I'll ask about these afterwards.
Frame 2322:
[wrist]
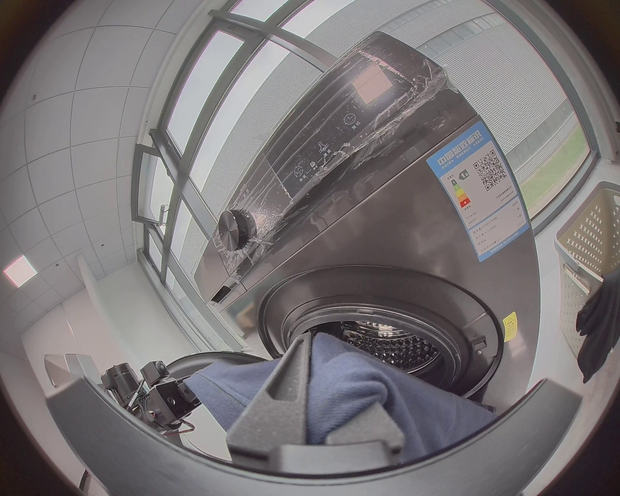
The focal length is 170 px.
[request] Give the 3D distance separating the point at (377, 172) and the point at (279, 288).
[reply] ~0.206 m
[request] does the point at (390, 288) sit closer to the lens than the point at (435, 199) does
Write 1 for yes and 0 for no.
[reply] 0
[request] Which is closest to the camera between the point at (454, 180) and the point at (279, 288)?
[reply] The point at (454, 180)
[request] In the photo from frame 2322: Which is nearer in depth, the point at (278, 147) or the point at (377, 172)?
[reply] The point at (377, 172)
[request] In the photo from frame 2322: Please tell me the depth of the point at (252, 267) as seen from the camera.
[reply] ~0.251 m
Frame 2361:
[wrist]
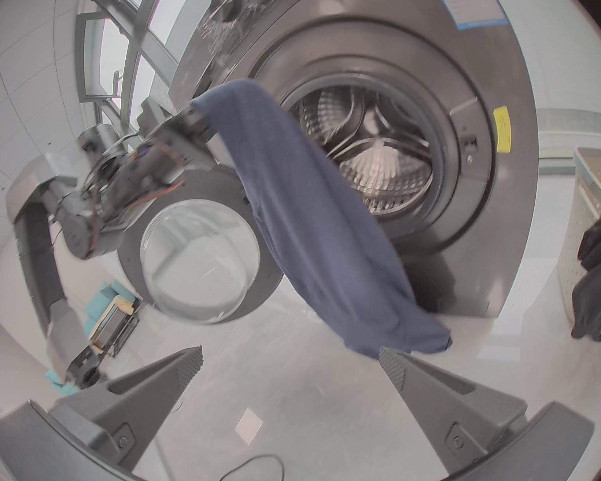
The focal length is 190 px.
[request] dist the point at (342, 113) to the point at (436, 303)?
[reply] ~0.581 m
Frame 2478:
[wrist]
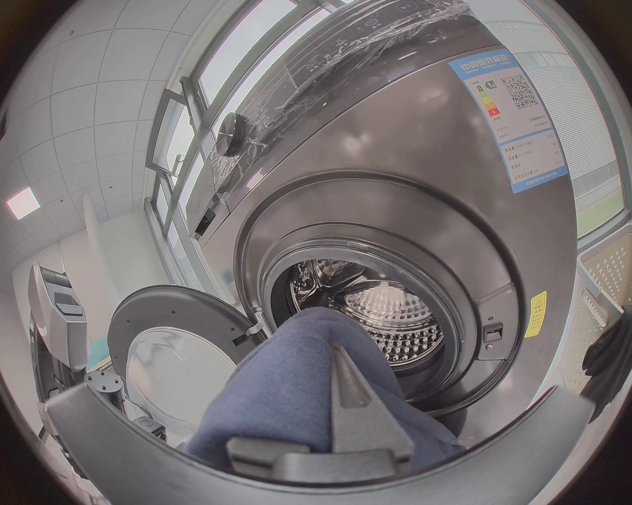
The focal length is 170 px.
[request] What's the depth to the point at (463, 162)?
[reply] ~0.092 m
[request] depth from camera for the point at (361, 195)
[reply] ~0.149 m
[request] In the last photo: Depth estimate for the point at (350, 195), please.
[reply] ~0.154 m
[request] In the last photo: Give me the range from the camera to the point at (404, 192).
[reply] ~0.127 m
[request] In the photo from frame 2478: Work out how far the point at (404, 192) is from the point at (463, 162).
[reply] ~0.052 m
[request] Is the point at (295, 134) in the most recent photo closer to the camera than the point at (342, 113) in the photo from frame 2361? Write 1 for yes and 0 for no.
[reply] 1
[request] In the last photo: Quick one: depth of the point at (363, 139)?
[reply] ~0.123 m
